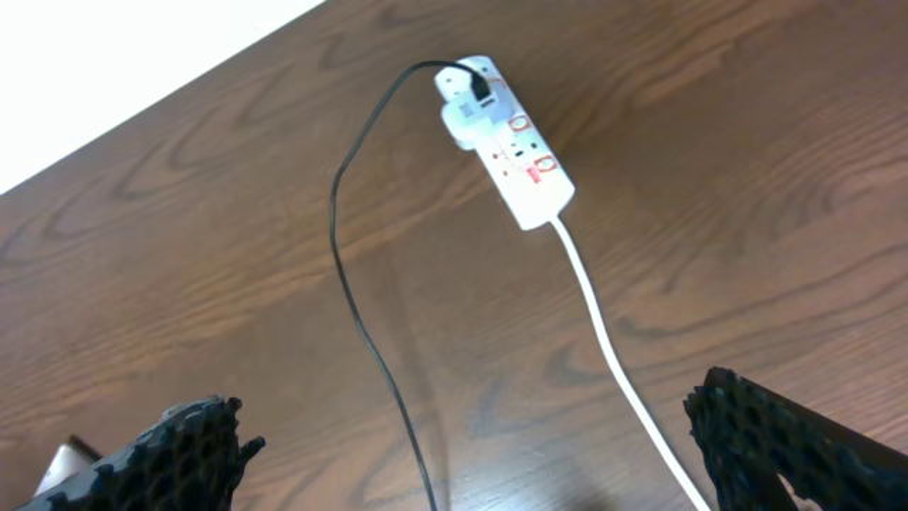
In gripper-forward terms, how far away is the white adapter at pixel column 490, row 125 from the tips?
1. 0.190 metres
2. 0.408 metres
2. 0.408 metres

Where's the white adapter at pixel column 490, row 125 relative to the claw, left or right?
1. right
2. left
1. right

